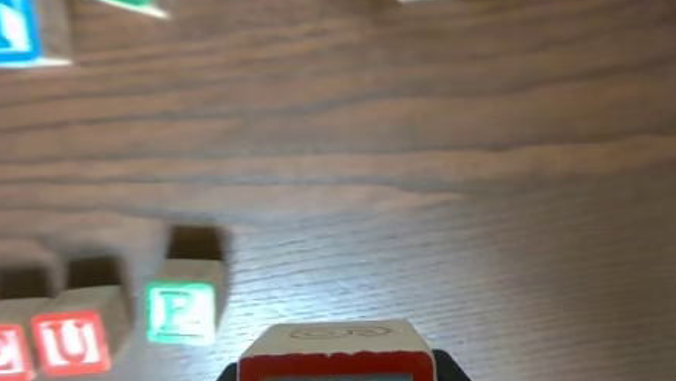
Could you check which is nearer to the camera, the spot at column 475, row 284 or the spot at column 75, row 316? Answer: the spot at column 75, row 316
Give the depth of the spot at column 330, row 270 relative to the camera. Answer: 24.8 cm
For this image, determine the depth of the spot at column 359, row 166. Answer: 23.8 cm
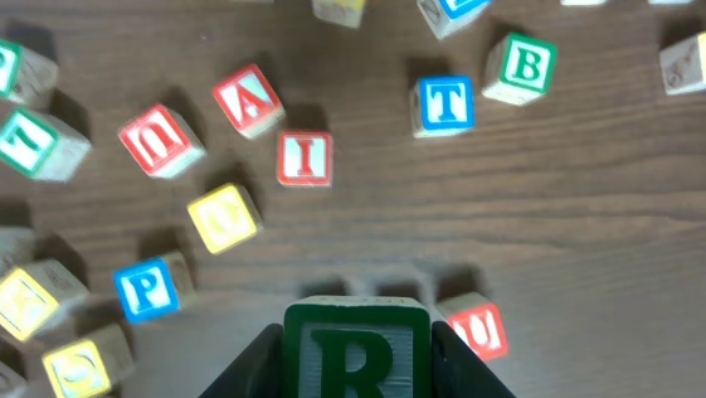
Give the depth of the spot at column 386, row 248 relative to the camera. Answer: 26.5 cm
For this image, determine the depth of the spot at column 200, row 134. Answer: 25.8 cm
